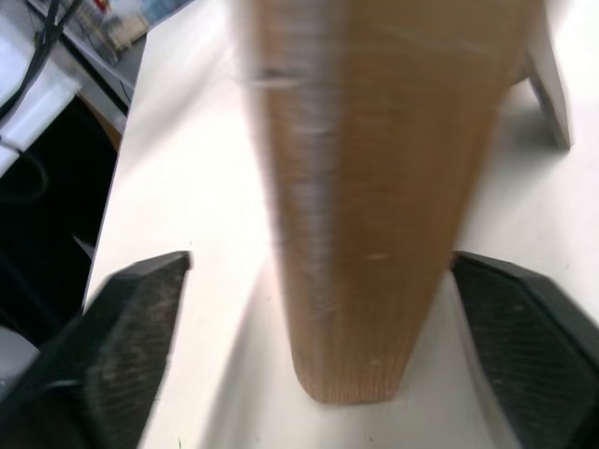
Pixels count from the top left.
Q: Of pixel 554,140 and pixel 523,310, which lies nearer to the camera?
A: pixel 523,310
Q: For pixel 161,366 and pixel 115,336, whose distance to the camera is larger?
A: pixel 161,366
Q: Is pixel 369,299 less than 100 millimeters away from where the picture was taken?
A: yep
Q: what is distance between pixel 115,336 and pixel 161,366
I need it in millimetres.
A: 24
Q: Estimate the camera's range to pixel 516,333. I need it in millimetres.
A: 71
Q: In this picture, how far from the camera is pixel 516,331 (millimetres)?
A: 71
